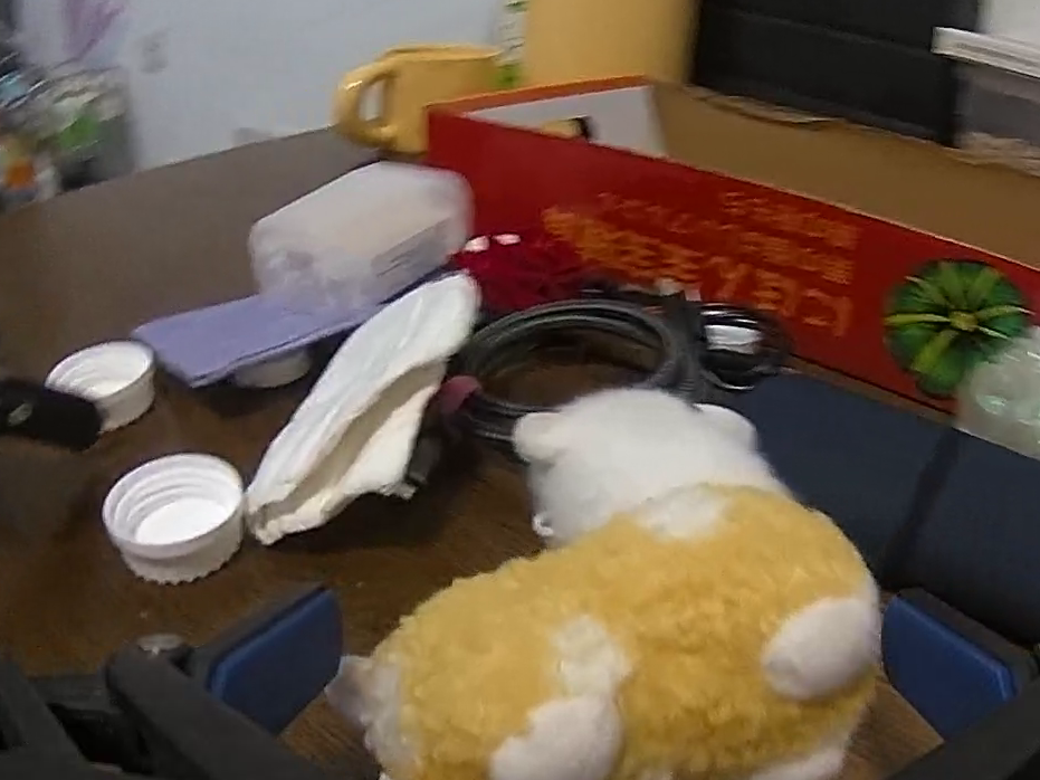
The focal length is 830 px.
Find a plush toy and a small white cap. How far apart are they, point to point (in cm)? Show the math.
Plush toy: pixel (690, 643), depth ≈ 13.9 cm
Small white cap: pixel (169, 511), depth ≈ 21.0 cm
Difference in the image plane ≈ 14.0 cm
Depth difference = 21.0 − 13.9 = 7.1 cm
Distance = √(difference in the image plane² + depth difference²) = √(14.0² + 7.1²) = 15.7 cm
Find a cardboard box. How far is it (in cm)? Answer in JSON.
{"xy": [902, 259], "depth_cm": 31.0}
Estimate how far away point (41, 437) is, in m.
0.207
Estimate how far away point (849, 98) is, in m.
0.651
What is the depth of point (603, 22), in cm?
59.9
